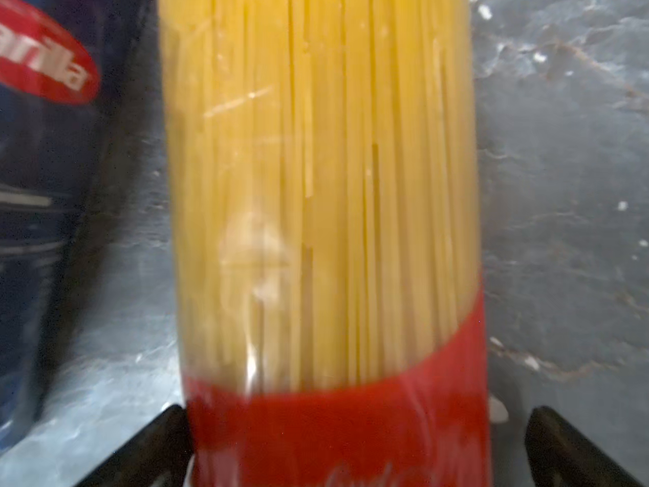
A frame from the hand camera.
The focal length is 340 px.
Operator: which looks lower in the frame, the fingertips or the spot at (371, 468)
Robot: the spot at (371, 468)
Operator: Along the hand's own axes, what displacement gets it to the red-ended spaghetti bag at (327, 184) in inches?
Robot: left by 0.2 in, up by 2.5 in, forward by 0.2 in
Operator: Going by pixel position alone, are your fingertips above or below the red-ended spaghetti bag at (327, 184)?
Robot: below
